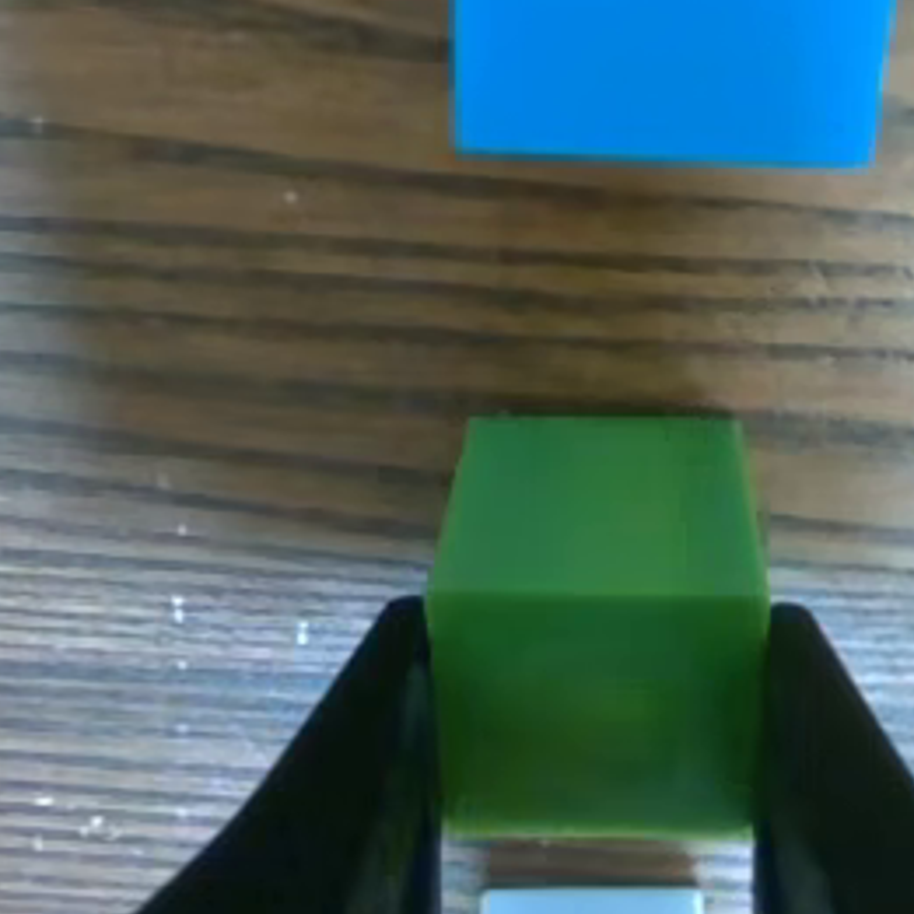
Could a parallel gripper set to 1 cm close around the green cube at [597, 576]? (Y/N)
N
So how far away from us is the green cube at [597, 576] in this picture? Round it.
about 9 cm
